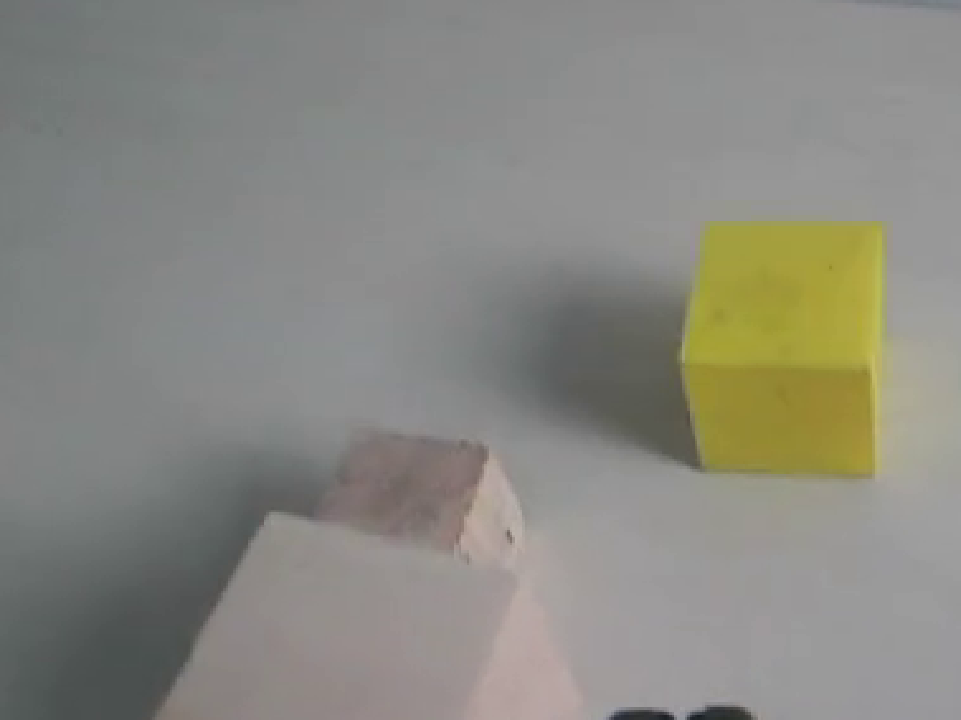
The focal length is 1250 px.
Query: Packing a shelf left to right in the order shown in the photo, does the brownish grained cube near [422, 498] go in before or after the bright yellow cube near [789, 346]?
Result: Before.
Query: Would pushing the large pale wood cube near [346, 703] to the left, as seen from the camera, move it toward the bright yellow cube near [789, 346]?
Result: No.
Query: With y measured downward from the top of the image, whose center has the higher y number, the brownish grained cube near [422, 498] or the large pale wood cube near [346, 703]?
Result: The large pale wood cube.
Query: Sweeping upward from the bottom border of the picture, would the large pale wood cube near [346, 703] be reached before the brownish grained cube near [422, 498]?
Result: Yes.
